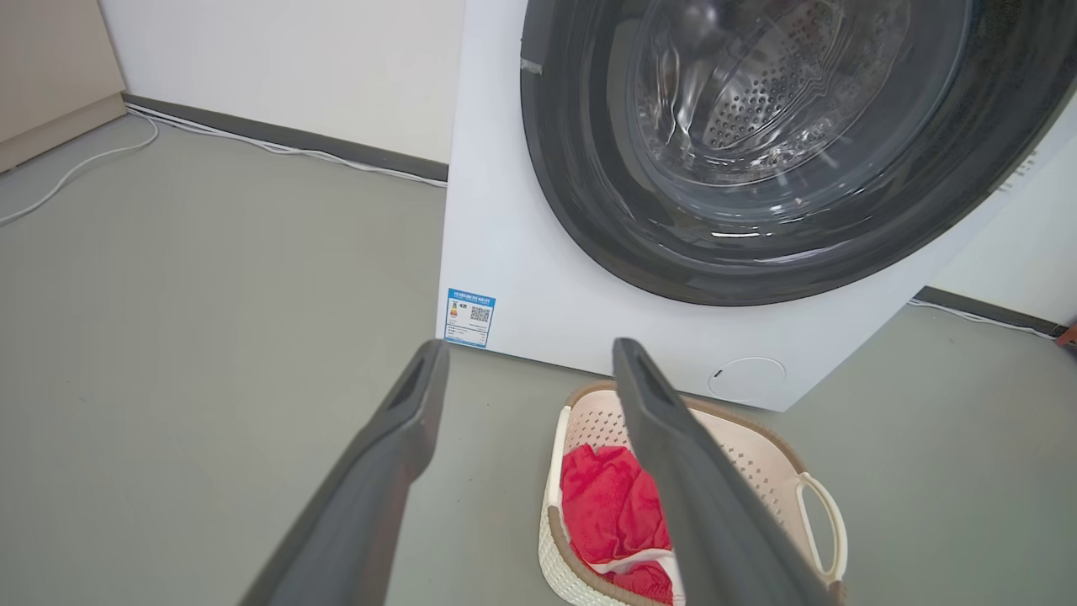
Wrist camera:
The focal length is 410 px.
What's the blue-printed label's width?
~7.3 cm.
